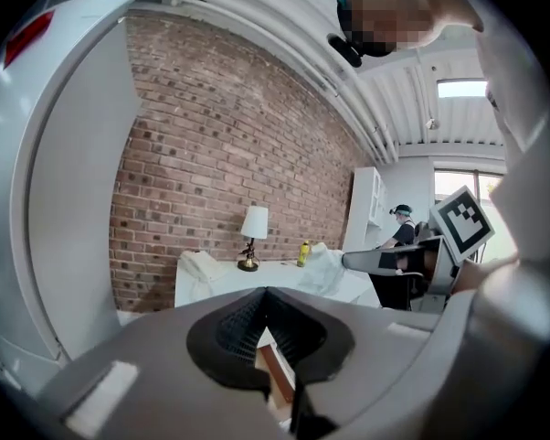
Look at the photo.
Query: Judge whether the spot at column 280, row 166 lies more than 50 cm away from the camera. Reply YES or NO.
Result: YES.
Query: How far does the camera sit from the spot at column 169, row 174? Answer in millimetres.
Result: Depth: 592 mm.
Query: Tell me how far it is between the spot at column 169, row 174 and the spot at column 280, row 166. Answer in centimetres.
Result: Around 75.5 cm, point to point.
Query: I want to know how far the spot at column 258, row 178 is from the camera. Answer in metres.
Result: It's 0.917 m away.
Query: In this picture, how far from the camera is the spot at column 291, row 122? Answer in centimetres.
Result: Around 103.3 cm.
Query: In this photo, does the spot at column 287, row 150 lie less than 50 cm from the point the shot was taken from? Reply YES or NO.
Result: NO.
